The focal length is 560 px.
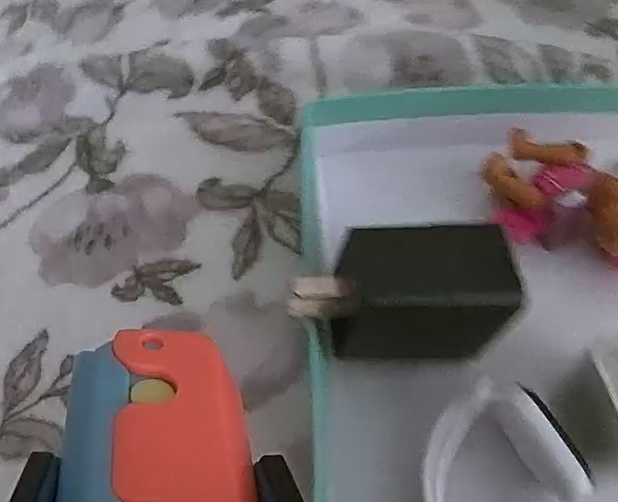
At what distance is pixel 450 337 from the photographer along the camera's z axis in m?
0.17

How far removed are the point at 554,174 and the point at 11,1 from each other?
39.8 cm

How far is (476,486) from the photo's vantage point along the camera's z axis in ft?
0.54

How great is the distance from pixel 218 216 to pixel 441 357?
0.353 feet

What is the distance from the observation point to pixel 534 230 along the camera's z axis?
0.651 ft

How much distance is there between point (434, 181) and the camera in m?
0.23

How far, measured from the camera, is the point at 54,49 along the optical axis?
314 mm

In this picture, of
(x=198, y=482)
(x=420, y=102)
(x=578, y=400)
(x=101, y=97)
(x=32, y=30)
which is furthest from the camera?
(x=32, y=30)

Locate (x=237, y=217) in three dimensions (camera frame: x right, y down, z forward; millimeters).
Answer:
(-29, -14, 230)

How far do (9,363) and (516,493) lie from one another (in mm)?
199

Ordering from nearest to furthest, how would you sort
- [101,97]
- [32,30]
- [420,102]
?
[420,102] → [101,97] → [32,30]

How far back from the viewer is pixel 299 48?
0.27 m

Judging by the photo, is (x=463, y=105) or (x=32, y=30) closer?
(x=463, y=105)

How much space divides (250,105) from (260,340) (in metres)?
0.12

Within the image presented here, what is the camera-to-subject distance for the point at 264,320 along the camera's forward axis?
20.4cm

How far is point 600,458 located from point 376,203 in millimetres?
126

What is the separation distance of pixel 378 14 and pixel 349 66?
0.06m

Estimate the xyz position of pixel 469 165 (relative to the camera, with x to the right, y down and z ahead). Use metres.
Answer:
(0.069, -0.036, 0.230)

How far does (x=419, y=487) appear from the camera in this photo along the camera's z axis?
6.54 inches

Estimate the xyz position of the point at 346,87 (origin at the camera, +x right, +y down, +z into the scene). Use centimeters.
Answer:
(2.1, -7.8, 26.3)

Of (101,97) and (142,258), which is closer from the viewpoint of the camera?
(142,258)

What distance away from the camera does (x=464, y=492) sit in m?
0.16

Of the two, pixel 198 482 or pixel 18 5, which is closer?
pixel 198 482
